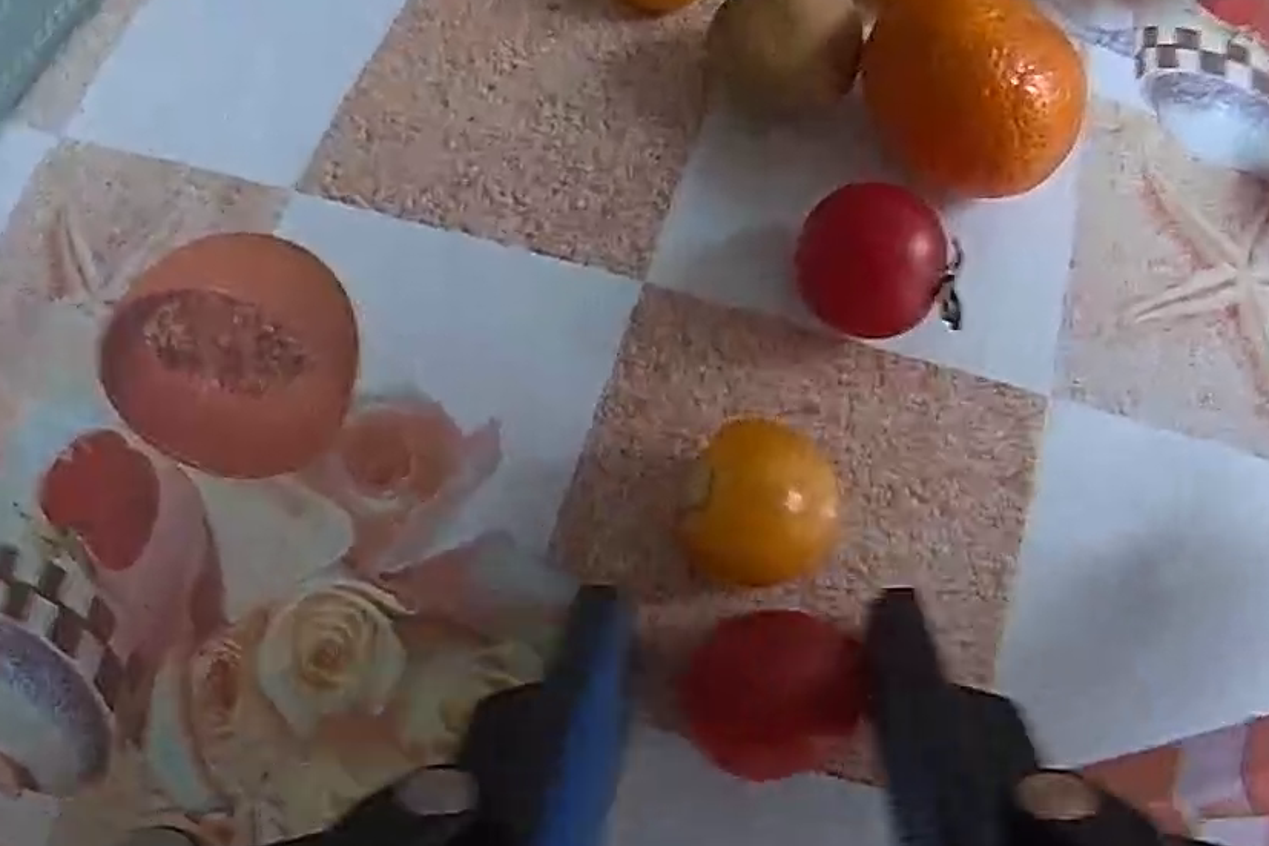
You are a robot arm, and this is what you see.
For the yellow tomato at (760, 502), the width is 0.8 inches.
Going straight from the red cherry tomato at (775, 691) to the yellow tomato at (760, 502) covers 0.9 inches.
